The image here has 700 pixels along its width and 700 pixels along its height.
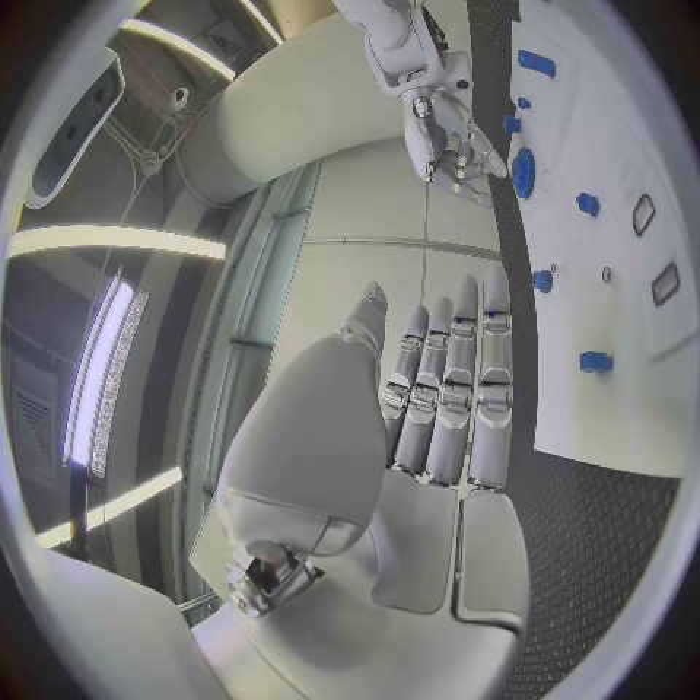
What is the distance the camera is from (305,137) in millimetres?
1070

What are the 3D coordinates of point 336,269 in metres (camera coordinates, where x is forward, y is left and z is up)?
(1.127, 0.100, 0.402)

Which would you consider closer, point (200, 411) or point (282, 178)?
point (200, 411)

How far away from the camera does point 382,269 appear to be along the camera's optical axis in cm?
103.8

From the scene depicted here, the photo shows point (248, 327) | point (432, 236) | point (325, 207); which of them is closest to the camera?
point (432, 236)

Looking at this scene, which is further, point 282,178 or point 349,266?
point 282,178

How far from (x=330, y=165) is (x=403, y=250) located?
928 millimetres

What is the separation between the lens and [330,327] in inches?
42.09

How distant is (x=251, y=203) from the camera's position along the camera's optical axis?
1425 millimetres

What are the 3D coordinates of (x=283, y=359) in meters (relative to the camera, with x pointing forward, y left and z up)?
(1.131, 0.413, -0.028)

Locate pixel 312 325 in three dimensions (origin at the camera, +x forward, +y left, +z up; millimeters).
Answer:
(1113, 231, 127)

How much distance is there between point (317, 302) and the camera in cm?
113.0

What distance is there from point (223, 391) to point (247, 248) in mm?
1027

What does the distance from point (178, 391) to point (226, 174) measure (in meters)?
1.501

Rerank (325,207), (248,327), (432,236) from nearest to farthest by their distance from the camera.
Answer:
(432,236), (325,207), (248,327)

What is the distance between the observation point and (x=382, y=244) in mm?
1060

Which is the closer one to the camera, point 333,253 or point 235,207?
point 333,253

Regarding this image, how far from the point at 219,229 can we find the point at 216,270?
493 millimetres

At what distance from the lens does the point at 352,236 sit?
1132 millimetres

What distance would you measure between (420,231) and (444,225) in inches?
5.55

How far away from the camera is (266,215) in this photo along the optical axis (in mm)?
1619

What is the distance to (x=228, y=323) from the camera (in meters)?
1.465

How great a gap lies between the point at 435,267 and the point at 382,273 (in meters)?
0.285
